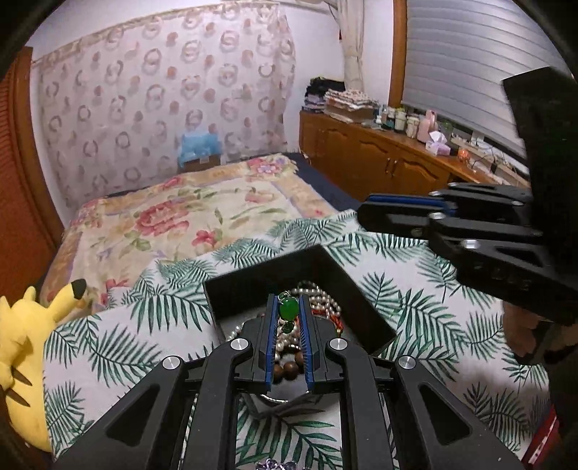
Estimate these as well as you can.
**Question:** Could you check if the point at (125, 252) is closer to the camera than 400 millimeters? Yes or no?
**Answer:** no

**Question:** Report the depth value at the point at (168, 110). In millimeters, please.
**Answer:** 1350 millimeters

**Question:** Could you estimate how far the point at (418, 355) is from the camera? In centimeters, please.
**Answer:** 19.4 centimeters

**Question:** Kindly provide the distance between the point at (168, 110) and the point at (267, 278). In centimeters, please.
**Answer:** 185.5 centimeters

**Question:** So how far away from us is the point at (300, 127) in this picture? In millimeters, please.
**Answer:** 1985 millimeters

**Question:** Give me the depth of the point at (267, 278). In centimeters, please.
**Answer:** 22.6 centimeters

